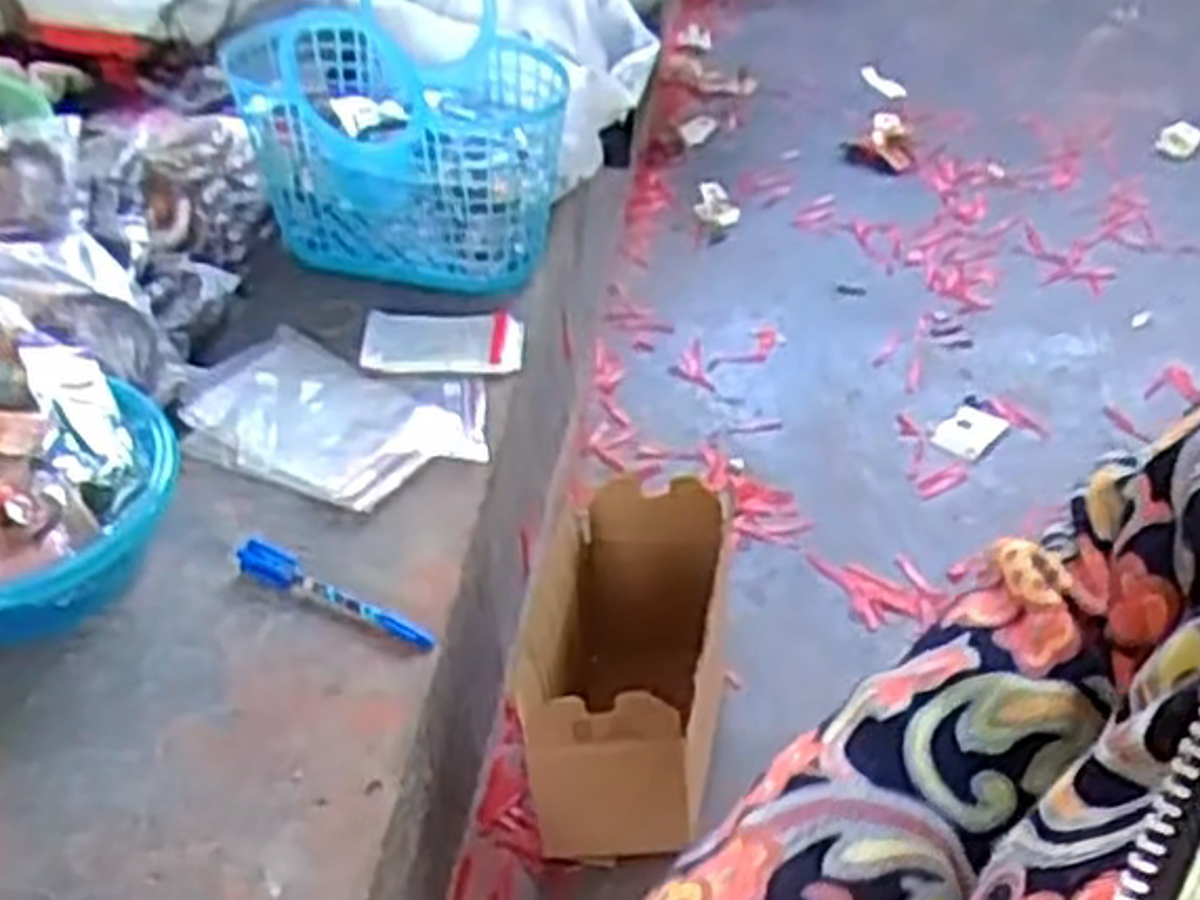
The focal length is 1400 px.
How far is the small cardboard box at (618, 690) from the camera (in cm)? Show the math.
Edges: (623, 475), (609, 861)
Physical size: about 27.7 cm
Size in pixels = sqrt((623 - 609)^2 + (861 - 475)^2) = 386 px
Depth = focal length * physical size / size in pixels = 1400 * 27.7 / 386 = 100.5 cm
